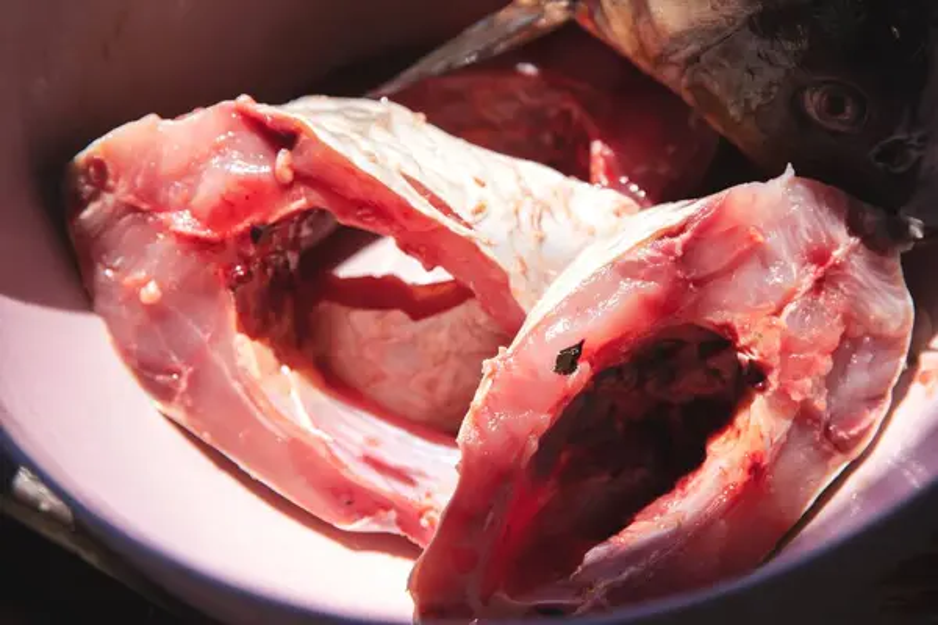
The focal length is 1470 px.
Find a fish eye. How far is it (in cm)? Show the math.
Position in the image: (835, 107)
Endpoints: (801, 94), (865, 116)
Size in pixels = √((865 − 801)² + (116 − 94)²) = 68 px
Actual size ≈ 1.6 cm
Depth = focal length × actual size / size in pixels = 1470 × 1.6 / 68 = 34.6 cm
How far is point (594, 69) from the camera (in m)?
0.434
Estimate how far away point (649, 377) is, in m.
0.352
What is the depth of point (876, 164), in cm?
35.0
